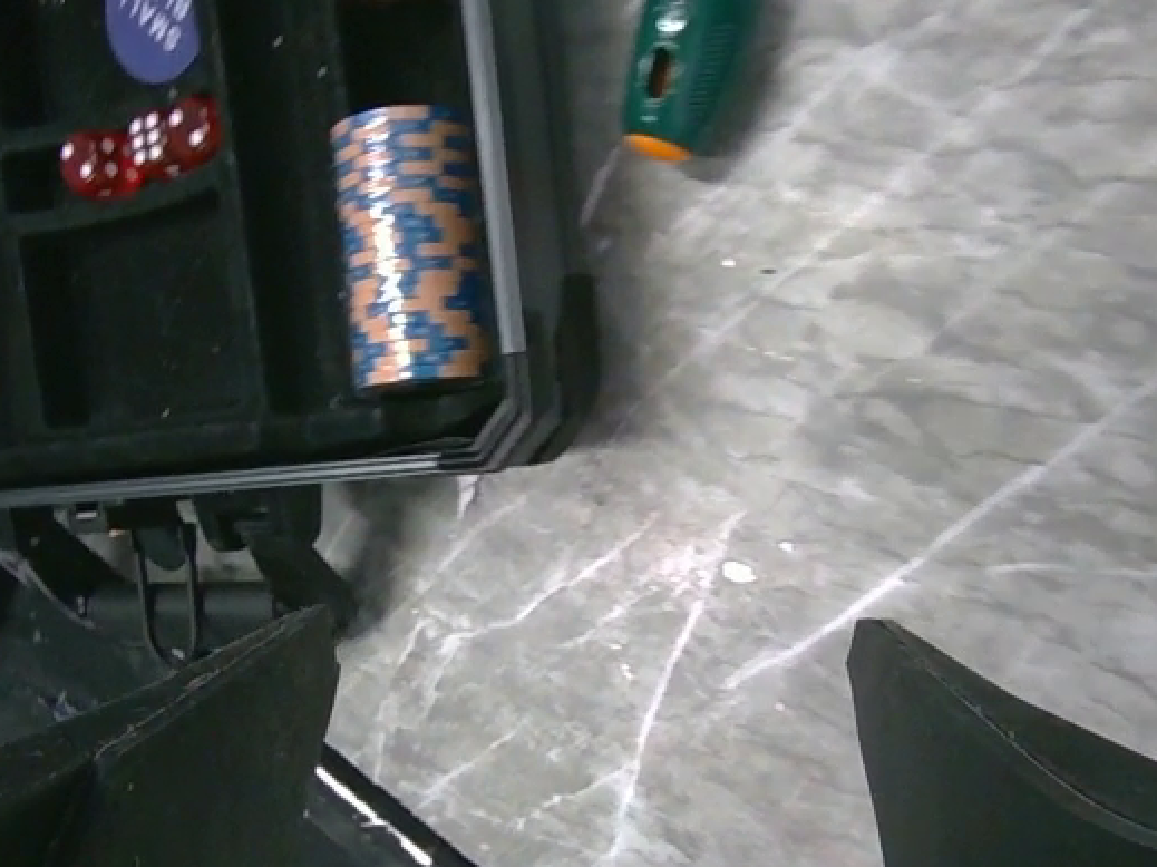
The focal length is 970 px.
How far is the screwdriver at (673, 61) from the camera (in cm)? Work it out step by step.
True span ≈ 2.4 cm
Endpoints: (634, 52), (733, 77)
Apparent span = sqrt((733 - 634)^2 + (77 - 52)^2) = 102 px
Distance = focal length * true span / apparent span = 970 * 2.4 / 102 = 22.8 cm
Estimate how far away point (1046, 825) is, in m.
0.08
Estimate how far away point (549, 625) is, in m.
0.29
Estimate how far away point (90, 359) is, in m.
0.34
